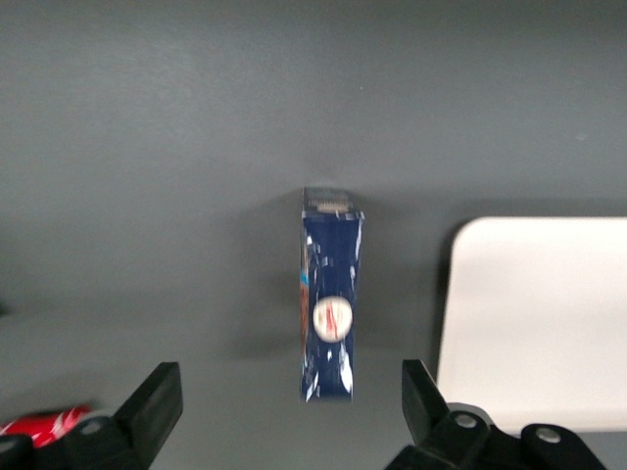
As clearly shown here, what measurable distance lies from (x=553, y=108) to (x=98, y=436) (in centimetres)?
36.2

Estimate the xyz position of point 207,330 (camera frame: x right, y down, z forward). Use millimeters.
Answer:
(-97, 80, 336)

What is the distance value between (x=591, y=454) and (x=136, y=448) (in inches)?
4.79

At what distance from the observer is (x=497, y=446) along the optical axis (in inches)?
3.90

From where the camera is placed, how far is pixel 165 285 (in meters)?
0.322

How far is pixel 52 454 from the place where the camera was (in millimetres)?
101

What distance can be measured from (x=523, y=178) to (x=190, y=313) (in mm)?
310

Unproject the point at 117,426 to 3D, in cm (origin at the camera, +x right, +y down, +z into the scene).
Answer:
(-5.6, 5.3, 10.7)

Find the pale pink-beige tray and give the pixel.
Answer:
[539,313]

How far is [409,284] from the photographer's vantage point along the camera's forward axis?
0.347 metres

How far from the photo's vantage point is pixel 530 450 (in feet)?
0.300

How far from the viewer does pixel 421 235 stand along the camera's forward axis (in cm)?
33.3

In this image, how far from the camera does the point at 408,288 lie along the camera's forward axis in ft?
1.140

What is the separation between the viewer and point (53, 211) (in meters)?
0.300

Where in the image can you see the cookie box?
(331, 308)
